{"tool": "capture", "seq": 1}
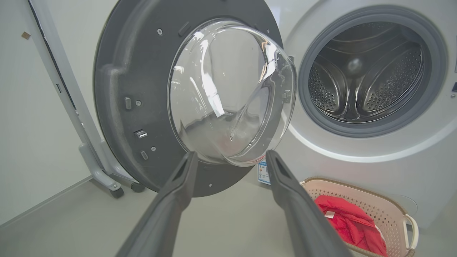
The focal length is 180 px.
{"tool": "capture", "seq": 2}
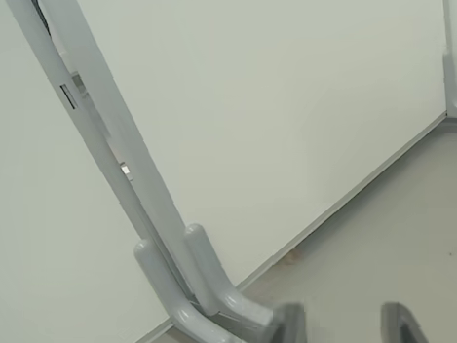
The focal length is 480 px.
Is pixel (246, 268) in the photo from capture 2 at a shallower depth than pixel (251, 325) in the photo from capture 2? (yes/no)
No
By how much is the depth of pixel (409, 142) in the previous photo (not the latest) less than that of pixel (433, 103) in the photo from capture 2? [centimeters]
71.6
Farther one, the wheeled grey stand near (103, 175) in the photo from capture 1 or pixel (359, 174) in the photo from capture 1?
wheeled grey stand near (103, 175) in the photo from capture 1
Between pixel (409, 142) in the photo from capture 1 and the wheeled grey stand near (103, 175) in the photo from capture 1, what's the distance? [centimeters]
110.9
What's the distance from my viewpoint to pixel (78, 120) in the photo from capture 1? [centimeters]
77.4
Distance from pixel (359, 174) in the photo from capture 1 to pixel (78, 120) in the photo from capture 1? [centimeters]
115.9
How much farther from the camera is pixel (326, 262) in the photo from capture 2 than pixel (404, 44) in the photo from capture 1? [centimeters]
50.3
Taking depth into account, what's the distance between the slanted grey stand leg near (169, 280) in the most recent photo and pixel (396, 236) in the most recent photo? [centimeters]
43.6
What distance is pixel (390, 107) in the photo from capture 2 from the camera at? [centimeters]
110.5
